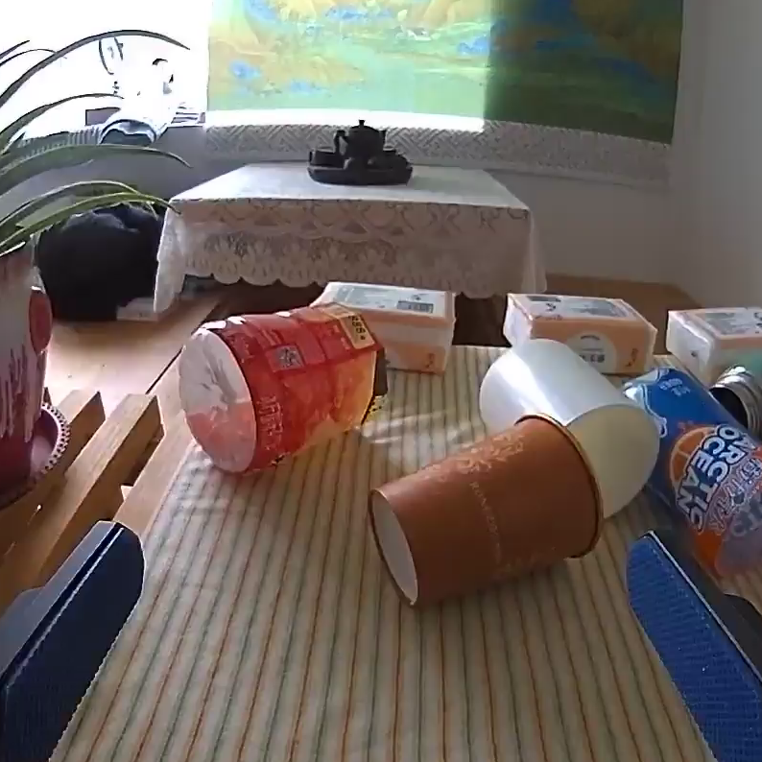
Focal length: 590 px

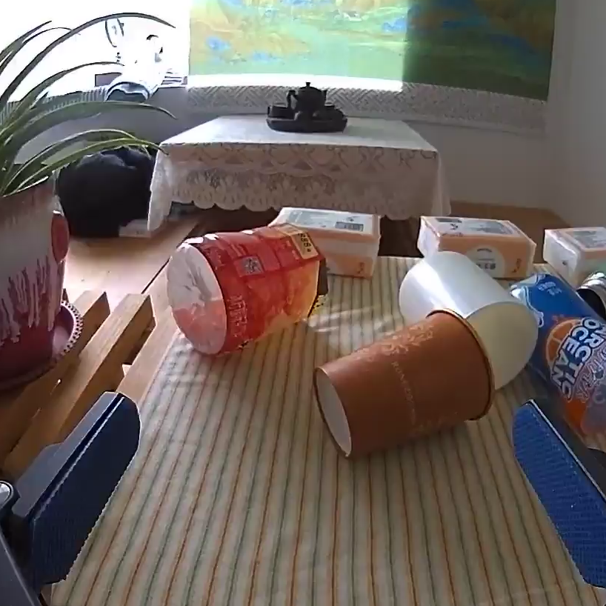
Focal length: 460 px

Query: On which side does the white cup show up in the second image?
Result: right
